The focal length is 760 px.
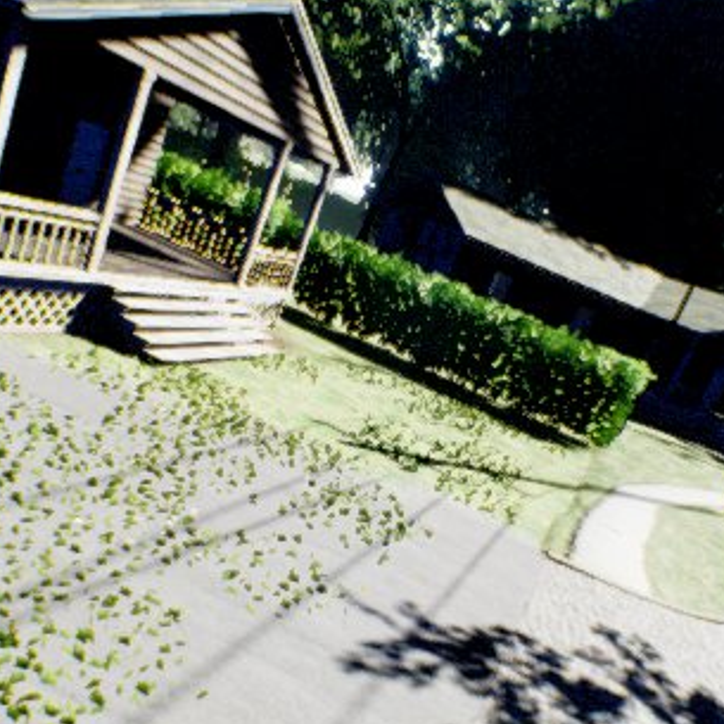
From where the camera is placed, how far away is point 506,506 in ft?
43.5

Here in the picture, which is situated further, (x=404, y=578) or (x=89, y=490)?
(x=404, y=578)

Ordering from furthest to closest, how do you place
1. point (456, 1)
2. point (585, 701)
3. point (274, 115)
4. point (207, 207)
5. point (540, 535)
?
point (456, 1)
point (207, 207)
point (274, 115)
point (540, 535)
point (585, 701)

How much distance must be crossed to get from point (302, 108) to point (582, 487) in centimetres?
1036

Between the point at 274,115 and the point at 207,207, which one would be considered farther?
the point at 207,207

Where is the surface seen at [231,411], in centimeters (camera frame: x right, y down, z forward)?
(-211, 88, 1260)

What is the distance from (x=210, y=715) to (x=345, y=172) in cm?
1642

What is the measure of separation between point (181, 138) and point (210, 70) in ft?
218

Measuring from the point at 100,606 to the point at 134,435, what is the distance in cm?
403

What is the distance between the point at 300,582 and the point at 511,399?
16236 millimetres

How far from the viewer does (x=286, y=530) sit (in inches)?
355

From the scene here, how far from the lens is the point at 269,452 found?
11.4 meters

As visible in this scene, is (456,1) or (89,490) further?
(456,1)

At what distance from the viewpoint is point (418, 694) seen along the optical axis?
670 cm

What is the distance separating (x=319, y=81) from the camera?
1641 cm

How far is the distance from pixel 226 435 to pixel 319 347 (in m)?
9.44

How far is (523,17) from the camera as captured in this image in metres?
47.5

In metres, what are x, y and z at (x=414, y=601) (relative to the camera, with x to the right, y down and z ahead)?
(0.61, 2.76, 8.43)

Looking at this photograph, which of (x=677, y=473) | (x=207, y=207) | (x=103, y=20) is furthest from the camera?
(x=207, y=207)

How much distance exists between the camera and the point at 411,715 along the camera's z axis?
250 inches

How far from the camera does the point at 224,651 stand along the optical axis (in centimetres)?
630

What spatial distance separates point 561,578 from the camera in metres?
10.8

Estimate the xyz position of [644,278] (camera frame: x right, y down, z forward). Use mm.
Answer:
(15506, -4365, 41306)
